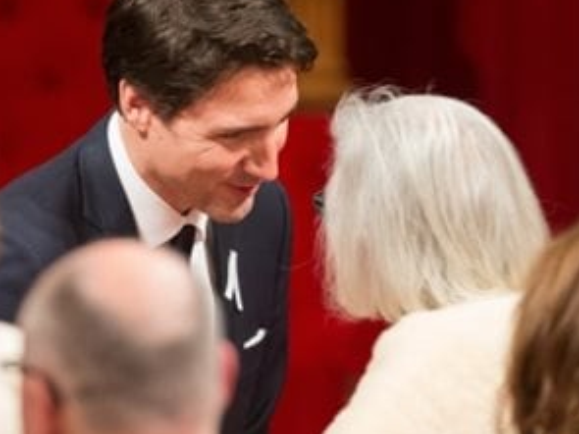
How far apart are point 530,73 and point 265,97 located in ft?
18.6

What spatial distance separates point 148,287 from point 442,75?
9225 mm

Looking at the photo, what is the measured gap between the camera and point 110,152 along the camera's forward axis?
8287mm

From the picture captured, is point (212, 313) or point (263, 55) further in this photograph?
point (263, 55)

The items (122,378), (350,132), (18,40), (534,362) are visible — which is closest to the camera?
(122,378)

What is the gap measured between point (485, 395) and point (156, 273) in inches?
82.1

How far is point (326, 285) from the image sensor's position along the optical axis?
828 cm

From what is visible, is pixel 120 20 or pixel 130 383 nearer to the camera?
pixel 130 383

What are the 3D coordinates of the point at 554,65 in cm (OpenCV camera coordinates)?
(56, -32, 1381)

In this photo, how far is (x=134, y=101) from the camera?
822 cm

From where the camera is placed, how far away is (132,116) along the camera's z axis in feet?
27.1

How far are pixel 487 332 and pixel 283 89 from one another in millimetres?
1013

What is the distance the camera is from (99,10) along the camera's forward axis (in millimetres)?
13655

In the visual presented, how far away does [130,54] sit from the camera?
8.25 m

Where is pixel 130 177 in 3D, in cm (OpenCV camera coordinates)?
(-20, -5, 826)

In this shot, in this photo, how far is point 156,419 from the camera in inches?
199

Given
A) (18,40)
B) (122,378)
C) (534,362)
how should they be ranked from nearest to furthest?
(122,378) → (534,362) → (18,40)

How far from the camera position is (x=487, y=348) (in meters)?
7.23

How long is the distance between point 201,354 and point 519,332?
1132 mm

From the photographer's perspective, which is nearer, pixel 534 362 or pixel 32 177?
pixel 534 362

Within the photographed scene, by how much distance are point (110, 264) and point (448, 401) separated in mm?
2086

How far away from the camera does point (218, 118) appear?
814cm

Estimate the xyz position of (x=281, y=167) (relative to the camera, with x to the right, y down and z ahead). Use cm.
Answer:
(-1, -9, 1192)
